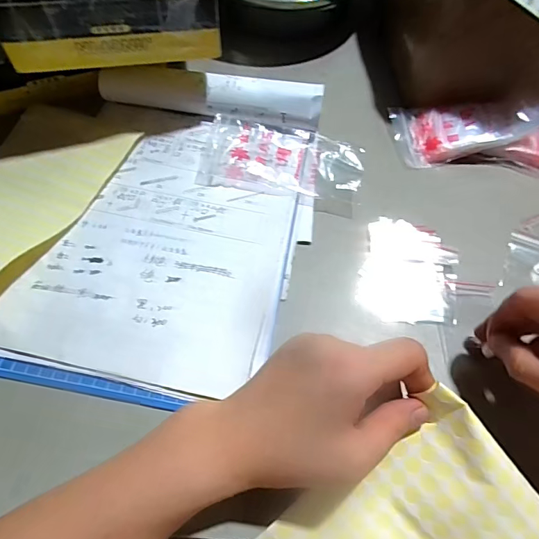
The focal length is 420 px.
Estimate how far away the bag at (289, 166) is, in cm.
39.7
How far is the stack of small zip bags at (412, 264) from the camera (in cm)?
35.5
